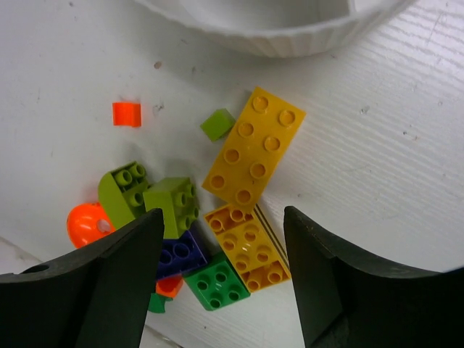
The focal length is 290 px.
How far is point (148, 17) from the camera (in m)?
0.17
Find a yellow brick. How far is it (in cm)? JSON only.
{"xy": [268, 123], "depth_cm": 15.6}
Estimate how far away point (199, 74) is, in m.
0.18
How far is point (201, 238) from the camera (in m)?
0.21
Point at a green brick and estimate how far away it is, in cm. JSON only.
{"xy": [216, 286], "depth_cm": 19.7}
